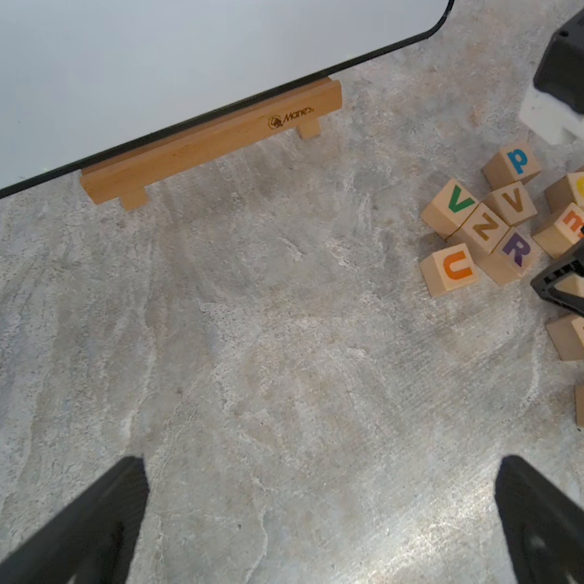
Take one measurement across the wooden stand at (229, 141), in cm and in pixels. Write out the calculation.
Real size ~ 19.0 cm
Edge pixels: (89, 196), (342, 98)
Size in the image = sqrt((342 - 89)**2 + (196 - 98)**2) = 271 px
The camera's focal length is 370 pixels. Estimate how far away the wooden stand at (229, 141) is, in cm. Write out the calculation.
Distance from the camera = focal length * real size / size in the image = 370 * 19.0 / 271 = 25.9 cm
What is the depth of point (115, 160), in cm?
24.6
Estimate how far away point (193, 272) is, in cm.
28.9
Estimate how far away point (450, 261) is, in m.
0.283
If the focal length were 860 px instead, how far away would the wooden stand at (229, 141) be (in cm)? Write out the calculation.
Distance from the camera = focal length * real size / size in the image = 860 * 19.0 / 271 = 60.3 cm
